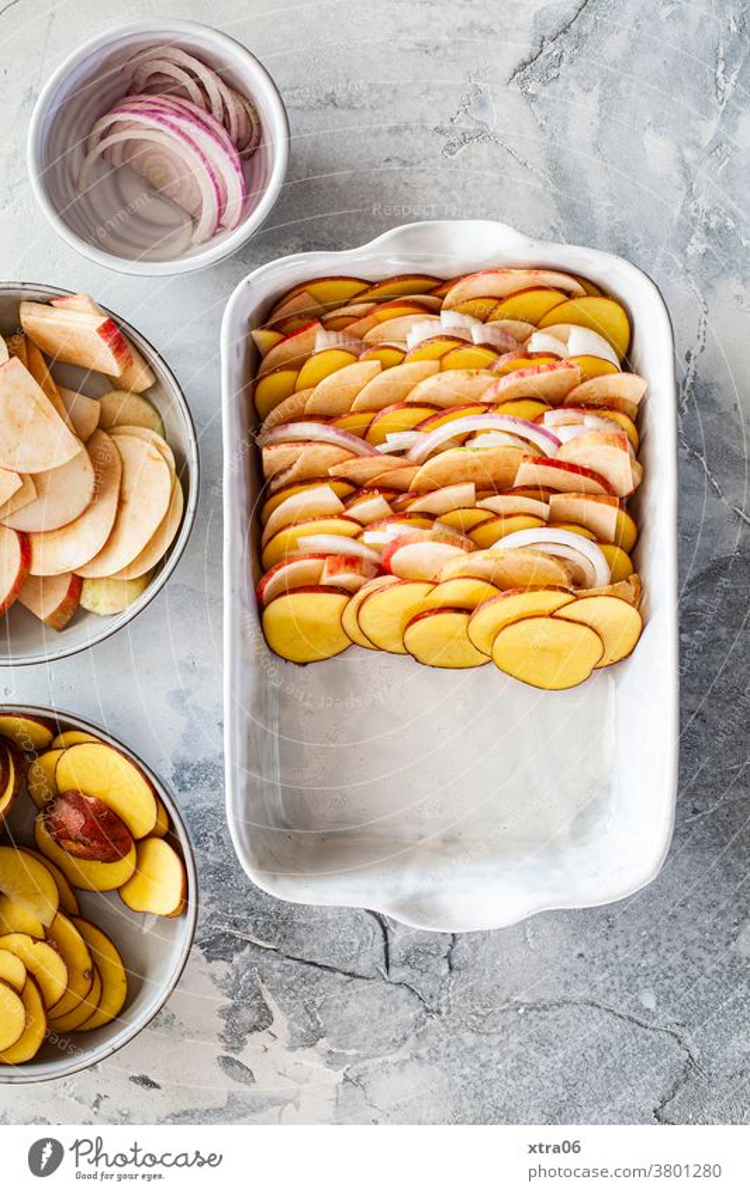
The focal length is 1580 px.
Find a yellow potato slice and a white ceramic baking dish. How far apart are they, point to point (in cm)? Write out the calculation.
Yellow potato slice: at (106, 973), depth ≈ 76.2 cm
White ceramic baking dish: at (453, 739), depth ≈ 76.8 cm
Offset in the image plane ≈ 20.2 cm
Depth offset = 76.8 − 76.2 = 0.6 cm
Distance = √(offset in the image plane² + depth offset²) = √(20.2² + 0.6²) = 20.2 cm
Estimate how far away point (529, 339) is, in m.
0.729
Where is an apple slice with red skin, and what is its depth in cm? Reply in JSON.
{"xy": [89, 522], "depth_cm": 73.4}
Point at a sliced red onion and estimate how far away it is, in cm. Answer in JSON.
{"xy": [483, 425], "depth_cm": 70.9}
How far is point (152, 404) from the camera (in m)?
0.760
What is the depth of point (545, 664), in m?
0.734
